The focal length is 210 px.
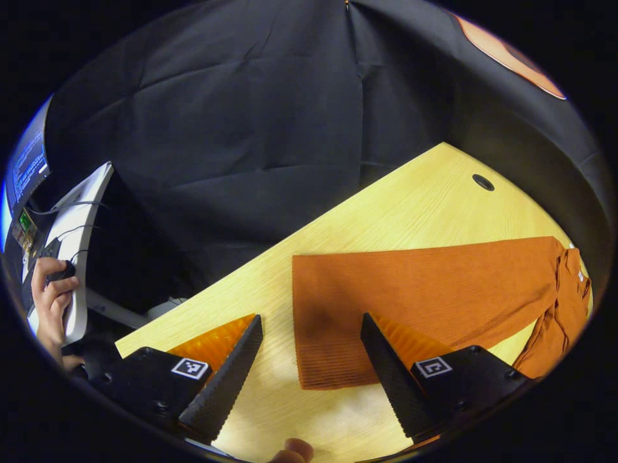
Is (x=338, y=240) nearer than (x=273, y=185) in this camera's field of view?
Yes

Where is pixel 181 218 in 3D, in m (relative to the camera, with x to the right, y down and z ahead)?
(-0.465, -0.055, 0.650)

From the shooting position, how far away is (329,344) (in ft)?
0.415

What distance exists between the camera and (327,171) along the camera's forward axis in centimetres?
53.5

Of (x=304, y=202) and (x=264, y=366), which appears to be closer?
(x=264, y=366)

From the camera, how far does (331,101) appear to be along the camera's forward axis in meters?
0.389

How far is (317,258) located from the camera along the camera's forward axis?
179mm

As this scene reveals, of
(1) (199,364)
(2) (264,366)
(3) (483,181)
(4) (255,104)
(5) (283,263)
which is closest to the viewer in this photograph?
(1) (199,364)

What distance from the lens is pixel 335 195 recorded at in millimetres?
596

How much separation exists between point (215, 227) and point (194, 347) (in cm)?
66.5

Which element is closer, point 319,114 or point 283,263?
point 283,263

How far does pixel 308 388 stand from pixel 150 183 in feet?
2.455

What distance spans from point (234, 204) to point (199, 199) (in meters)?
0.125

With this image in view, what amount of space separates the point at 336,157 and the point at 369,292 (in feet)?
1.459

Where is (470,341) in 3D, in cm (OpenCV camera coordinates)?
(13.7, 10.5, 10.9)

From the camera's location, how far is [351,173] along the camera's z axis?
538 millimetres

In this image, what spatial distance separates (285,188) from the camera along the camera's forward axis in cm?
57.8

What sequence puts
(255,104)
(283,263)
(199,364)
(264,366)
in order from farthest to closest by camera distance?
1. (255,104)
2. (283,263)
3. (264,366)
4. (199,364)

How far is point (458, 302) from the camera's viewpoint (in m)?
0.138

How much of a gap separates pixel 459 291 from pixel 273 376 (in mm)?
176

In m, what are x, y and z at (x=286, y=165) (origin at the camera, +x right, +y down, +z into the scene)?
(-0.060, -0.201, 0.525)

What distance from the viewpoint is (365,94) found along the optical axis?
0.371 m

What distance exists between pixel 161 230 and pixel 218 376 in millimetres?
853
